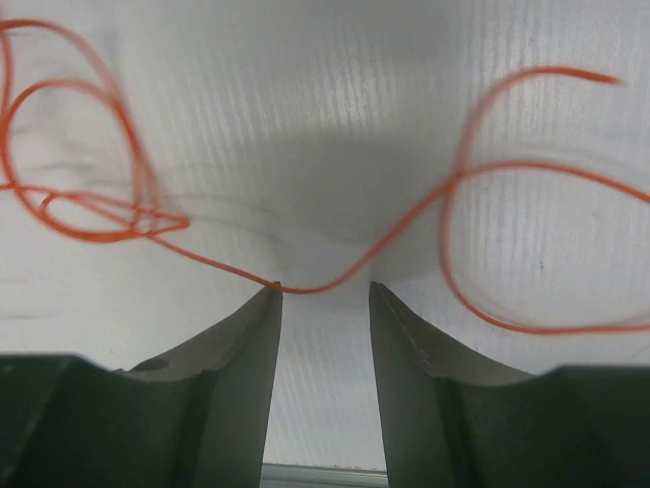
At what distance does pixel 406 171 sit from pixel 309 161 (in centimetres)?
3.7

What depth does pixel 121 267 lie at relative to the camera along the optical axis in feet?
0.62

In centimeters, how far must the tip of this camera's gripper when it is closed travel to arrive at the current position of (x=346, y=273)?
1.8

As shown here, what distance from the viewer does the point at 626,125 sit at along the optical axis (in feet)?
0.41

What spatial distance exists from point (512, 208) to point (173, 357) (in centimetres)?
12.0

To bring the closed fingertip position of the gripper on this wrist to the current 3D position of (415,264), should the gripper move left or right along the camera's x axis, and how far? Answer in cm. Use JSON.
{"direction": "right", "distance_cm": 3.6}

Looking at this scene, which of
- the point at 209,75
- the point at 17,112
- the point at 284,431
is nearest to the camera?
the point at 209,75

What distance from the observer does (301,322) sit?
17.9cm

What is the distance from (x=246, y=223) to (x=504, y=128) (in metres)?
0.10

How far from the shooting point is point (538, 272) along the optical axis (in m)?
0.15

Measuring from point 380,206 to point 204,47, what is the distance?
0.287 feet

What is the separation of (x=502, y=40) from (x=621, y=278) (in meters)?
0.09

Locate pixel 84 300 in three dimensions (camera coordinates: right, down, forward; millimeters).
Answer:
(-124, 29, 200)

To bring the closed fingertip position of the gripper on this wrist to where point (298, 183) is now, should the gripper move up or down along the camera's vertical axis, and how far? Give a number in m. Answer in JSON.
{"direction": "up", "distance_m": 0.041}

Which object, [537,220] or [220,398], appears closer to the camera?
[220,398]

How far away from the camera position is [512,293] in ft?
0.50

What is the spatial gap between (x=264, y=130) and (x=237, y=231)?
4.4cm

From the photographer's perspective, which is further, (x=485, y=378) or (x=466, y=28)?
(x=466, y=28)

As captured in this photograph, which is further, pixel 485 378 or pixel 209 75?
pixel 209 75

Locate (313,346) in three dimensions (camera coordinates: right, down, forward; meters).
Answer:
(-0.007, 0.047, 0.183)

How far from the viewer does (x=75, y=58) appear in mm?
157

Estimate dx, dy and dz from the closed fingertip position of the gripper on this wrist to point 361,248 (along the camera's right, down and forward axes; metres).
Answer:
(0.014, -0.016, 0.010)

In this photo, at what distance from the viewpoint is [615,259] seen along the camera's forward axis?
0.14 metres

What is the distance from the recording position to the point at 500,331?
162 mm

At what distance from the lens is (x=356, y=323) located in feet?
0.57

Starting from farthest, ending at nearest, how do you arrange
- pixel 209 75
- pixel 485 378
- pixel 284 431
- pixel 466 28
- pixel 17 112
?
1. pixel 284 431
2. pixel 17 112
3. pixel 209 75
4. pixel 466 28
5. pixel 485 378

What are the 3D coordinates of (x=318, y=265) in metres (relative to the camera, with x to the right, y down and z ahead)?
(-0.004, 0.009, 0.166)
